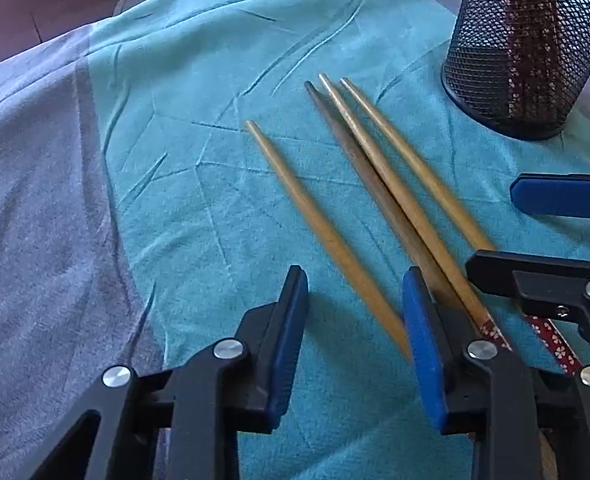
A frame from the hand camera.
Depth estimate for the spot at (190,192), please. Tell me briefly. About 15.5 cm from the camera.
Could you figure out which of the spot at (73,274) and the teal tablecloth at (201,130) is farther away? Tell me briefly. The teal tablecloth at (201,130).
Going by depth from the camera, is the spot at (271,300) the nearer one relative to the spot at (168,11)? Yes.
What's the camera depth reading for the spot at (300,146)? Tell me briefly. Roughly 16.6 cm.
